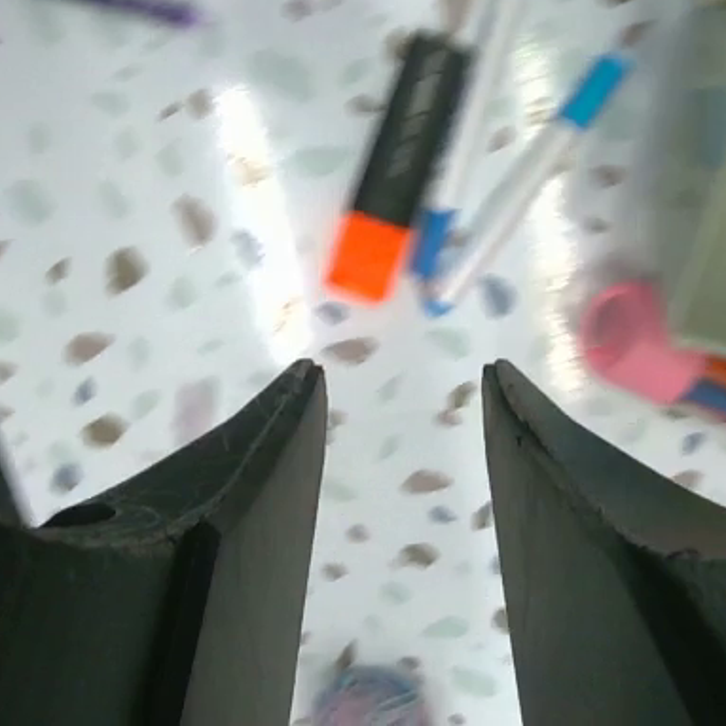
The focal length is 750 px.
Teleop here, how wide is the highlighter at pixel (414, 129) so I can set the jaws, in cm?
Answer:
2.5 centimeters.
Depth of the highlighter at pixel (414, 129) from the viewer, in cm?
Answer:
28.2 centimeters.
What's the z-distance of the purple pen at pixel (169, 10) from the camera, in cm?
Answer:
28.2 centimeters.
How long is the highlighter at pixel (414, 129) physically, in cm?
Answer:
10.5 centimeters.
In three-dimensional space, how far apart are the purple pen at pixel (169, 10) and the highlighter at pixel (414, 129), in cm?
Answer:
10.4 centimeters.
